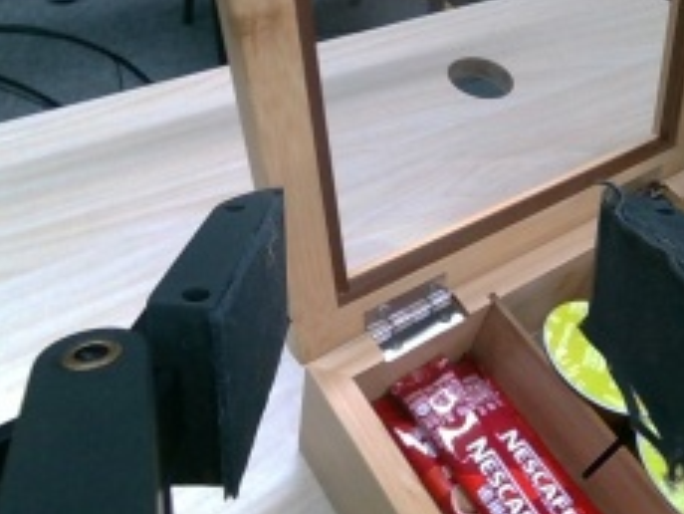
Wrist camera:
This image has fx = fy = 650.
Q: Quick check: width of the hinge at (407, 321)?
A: That'd be about 1.8 cm.
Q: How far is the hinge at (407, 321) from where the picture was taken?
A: 24.7 cm.
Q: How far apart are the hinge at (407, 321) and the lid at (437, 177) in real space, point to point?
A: My estimate is 5.6 cm.
